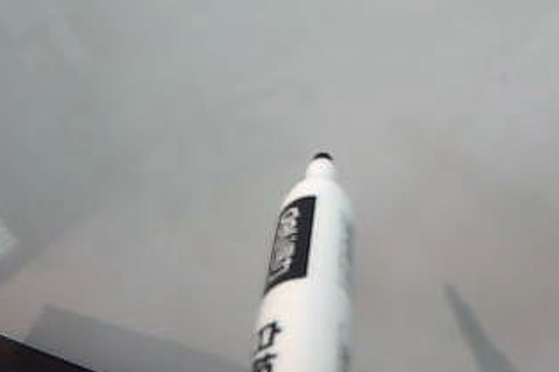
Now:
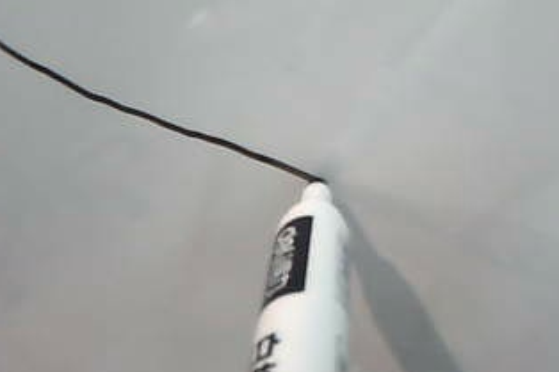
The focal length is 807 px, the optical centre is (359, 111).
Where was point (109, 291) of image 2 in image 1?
hidden
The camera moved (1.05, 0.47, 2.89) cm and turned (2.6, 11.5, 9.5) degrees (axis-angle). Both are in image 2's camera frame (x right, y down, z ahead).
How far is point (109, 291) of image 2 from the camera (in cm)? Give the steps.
Match in image 1: hidden, so can't triangulate
Depth by eye ≈ 24.8 cm
